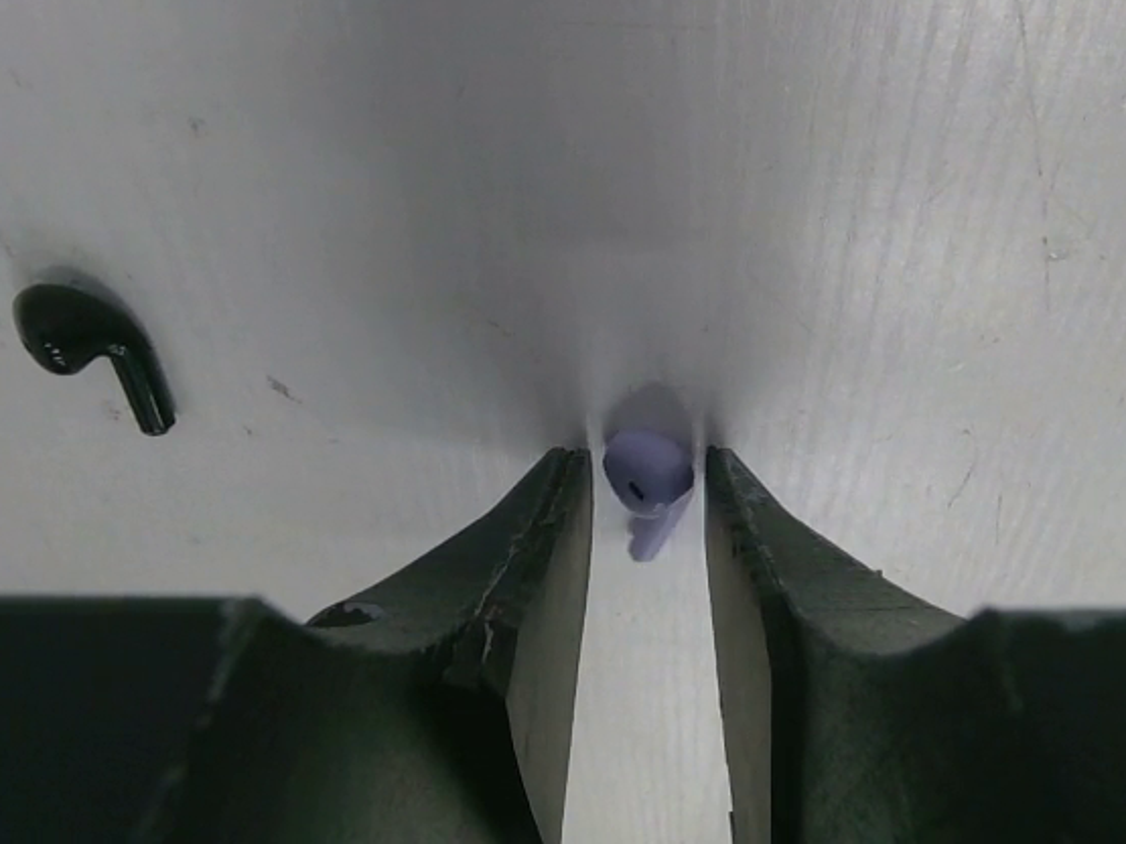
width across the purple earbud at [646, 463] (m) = 0.014
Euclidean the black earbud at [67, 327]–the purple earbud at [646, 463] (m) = 0.100
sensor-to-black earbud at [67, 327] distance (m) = 0.131
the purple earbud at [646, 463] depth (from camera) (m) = 0.146
